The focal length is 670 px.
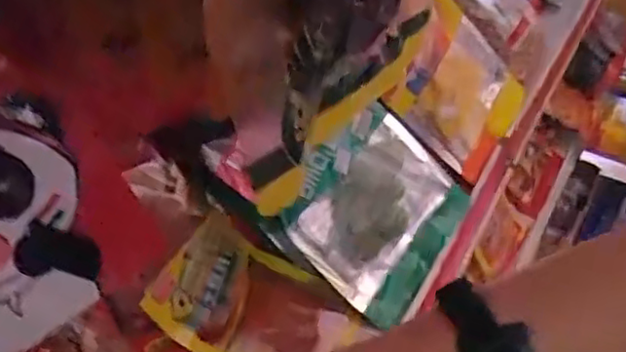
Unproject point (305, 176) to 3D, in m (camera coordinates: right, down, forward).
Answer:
(-0.007, 0.001, 0.560)

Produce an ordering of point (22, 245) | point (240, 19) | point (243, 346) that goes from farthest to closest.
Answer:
point (243, 346) → point (240, 19) → point (22, 245)

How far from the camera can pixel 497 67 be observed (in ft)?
2.513

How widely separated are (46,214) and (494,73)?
64.2cm

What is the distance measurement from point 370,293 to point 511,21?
1.387ft

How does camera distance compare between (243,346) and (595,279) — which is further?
(243,346)

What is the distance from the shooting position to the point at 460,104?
2.292ft

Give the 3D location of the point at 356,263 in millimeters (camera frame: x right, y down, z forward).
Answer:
(37, 75, 568)

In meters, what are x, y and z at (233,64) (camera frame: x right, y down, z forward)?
(-0.027, -0.038, 0.227)

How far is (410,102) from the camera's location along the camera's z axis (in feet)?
2.171

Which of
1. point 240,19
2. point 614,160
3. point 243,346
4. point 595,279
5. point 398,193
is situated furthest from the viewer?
point 614,160

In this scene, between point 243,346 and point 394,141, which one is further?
point 394,141

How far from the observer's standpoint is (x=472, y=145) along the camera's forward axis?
695 mm

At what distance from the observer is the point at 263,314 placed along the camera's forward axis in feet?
1.753

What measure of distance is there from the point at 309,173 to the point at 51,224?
14.69 inches

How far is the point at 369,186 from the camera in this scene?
1.980ft

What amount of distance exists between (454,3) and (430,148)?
0.608 feet

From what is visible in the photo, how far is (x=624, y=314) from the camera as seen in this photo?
0.355 metres

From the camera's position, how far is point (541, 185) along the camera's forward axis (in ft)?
3.774

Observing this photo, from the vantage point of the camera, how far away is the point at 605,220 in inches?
67.01

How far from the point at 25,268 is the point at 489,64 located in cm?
65.0

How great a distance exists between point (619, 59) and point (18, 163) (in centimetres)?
137.4

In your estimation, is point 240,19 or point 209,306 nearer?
point 240,19
